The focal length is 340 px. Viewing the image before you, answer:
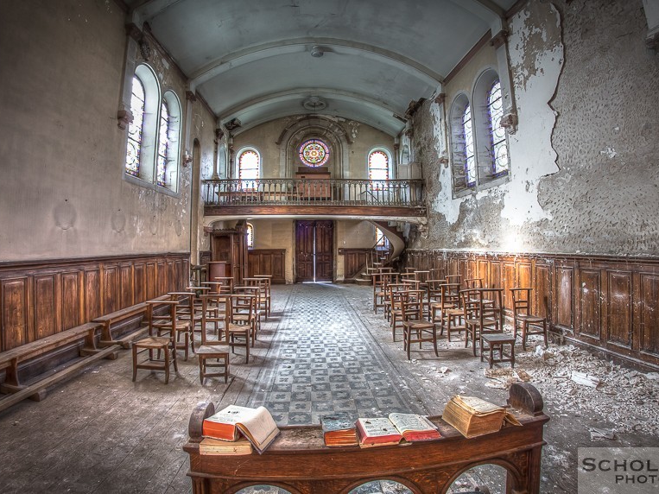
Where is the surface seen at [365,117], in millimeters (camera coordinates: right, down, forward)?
(1607, -5725, 14848)

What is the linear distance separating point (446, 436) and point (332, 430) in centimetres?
56

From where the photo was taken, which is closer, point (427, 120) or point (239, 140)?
point (427, 120)

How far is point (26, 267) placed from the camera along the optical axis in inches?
170

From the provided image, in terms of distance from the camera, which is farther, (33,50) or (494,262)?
(494,262)

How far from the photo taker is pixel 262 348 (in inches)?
213

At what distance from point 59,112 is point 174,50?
14.8 feet

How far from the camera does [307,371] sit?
4381 mm

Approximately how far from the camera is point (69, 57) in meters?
5.03

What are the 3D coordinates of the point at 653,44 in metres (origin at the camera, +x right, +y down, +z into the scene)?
(3.90, -2.44, 3.99)

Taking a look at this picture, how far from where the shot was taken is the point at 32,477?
2.42 m

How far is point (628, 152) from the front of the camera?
173 inches

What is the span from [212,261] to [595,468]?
10.9 m

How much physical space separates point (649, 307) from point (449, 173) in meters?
6.13

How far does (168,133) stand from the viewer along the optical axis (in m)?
8.92

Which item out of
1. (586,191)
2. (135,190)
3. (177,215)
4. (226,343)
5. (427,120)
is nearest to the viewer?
(226,343)

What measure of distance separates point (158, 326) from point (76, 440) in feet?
6.97

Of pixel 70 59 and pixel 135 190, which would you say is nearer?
pixel 70 59

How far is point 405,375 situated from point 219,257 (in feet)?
31.4

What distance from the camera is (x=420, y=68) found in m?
9.86

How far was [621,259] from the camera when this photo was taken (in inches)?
176

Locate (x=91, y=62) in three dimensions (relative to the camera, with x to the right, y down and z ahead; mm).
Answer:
(-3845, -2986, 5547)

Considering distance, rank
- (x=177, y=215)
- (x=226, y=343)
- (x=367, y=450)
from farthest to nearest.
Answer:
1. (x=177, y=215)
2. (x=226, y=343)
3. (x=367, y=450)
